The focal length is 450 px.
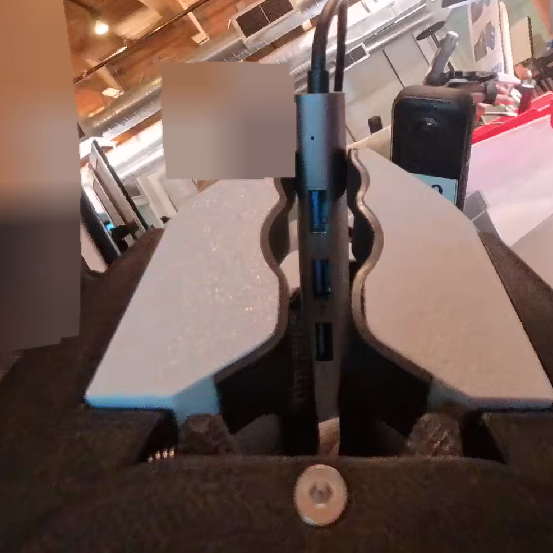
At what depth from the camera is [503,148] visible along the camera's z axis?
0.462m

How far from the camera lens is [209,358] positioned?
74 millimetres

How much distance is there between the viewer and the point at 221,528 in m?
0.055

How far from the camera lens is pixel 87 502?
5.8 cm

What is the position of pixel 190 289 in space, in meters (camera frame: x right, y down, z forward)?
(-0.015, 0.001, 0.084)

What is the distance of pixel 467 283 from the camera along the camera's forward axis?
81 mm

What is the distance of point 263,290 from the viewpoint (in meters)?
0.083

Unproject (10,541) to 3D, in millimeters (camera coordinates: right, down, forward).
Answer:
(-28, 27, 60)

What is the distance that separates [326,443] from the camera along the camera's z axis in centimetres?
14.8

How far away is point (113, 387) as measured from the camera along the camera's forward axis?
0.235ft

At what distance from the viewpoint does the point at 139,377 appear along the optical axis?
7.3cm
